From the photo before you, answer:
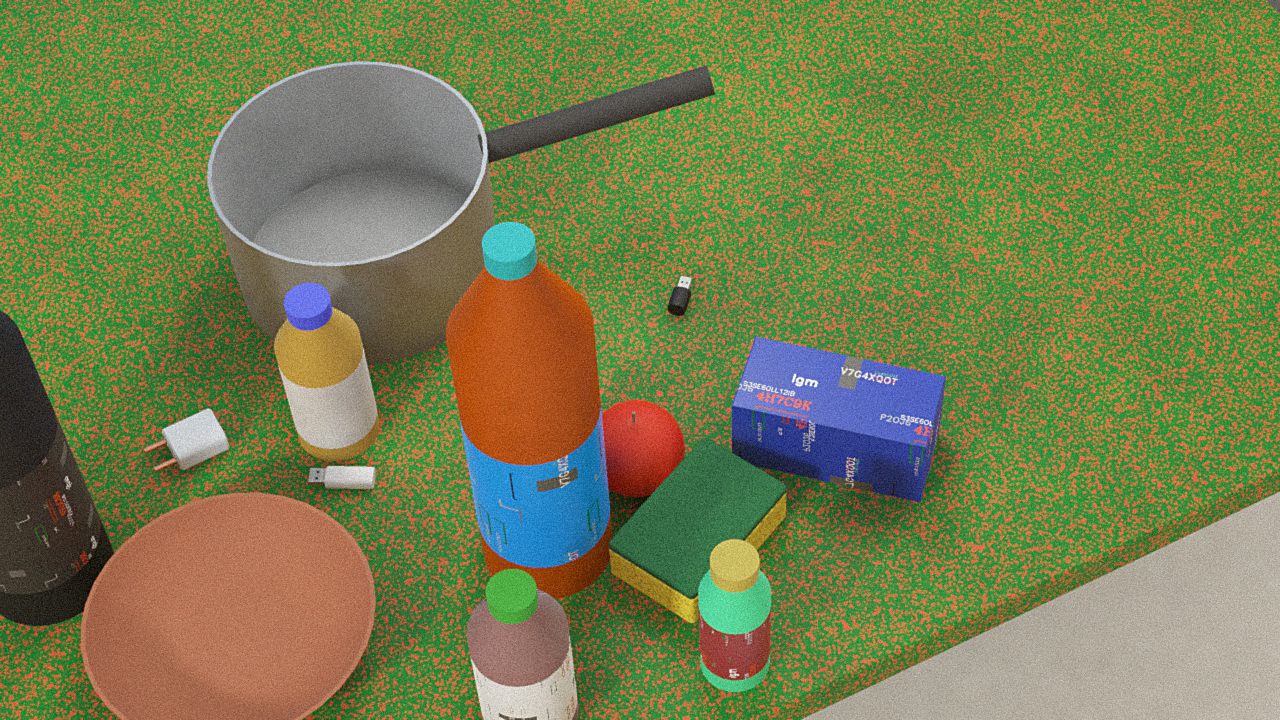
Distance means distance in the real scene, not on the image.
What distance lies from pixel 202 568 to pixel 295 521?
0.07 metres

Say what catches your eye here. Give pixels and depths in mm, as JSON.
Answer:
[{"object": "bottle", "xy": [325, 376], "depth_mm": 1411}, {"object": "USB stick", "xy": [343, 477], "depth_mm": 1466}]

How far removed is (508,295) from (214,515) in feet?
1.11

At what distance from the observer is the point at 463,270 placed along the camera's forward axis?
1515mm

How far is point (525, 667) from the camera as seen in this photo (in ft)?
4.12

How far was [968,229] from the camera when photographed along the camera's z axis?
1597 mm

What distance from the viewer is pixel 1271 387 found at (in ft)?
4.91

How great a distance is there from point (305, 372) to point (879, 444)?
1.263 feet

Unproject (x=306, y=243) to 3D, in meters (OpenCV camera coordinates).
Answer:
(-0.254, -0.089, 1.608)

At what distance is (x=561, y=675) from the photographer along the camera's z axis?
128.5 centimetres

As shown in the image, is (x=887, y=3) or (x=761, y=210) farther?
(x=887, y=3)

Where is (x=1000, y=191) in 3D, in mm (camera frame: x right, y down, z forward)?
(276, -129, 1620)

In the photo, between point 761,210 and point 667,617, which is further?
point 761,210

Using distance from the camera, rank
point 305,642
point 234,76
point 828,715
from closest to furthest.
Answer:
1. point 305,642
2. point 234,76
3. point 828,715

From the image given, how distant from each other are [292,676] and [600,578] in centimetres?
21.2

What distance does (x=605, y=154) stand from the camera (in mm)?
1659

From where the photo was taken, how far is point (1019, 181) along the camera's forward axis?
1625mm

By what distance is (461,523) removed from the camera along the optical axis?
145.0cm
